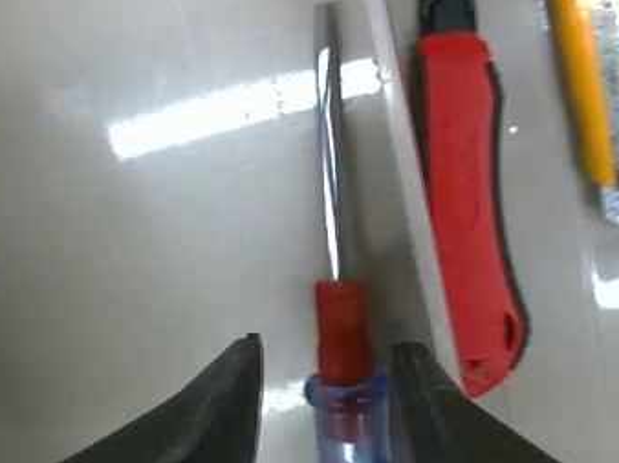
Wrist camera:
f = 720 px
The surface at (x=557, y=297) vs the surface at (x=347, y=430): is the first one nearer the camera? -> No.
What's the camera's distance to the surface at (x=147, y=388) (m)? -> 0.184 m.
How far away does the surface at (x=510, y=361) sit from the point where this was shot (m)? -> 0.279 m.
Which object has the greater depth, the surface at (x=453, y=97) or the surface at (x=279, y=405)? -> The surface at (x=453, y=97).
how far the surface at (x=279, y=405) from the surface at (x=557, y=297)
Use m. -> 0.156 m.
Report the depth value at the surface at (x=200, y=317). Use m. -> 0.178 m.
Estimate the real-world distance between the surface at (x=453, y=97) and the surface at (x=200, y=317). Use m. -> 0.134 m.
